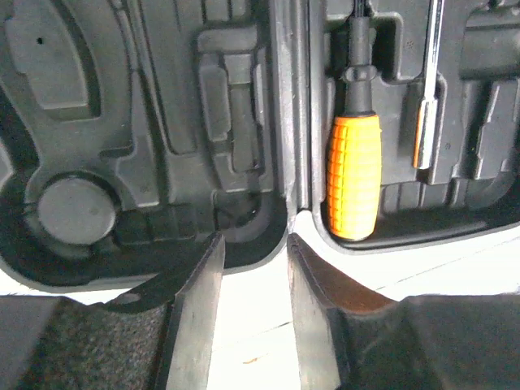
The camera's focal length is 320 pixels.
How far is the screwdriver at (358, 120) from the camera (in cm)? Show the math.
True size ~ 2.0 cm
Opposite edges: (335, 120), (379, 120)
Apparent size = 379 - 335 = 44 px
Distance from the camera = focal length * true size / apparent size = 320 * 2.0 / 44 = 14.5 cm
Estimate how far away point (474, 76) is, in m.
0.164
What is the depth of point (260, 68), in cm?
13.8
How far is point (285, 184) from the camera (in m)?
0.153
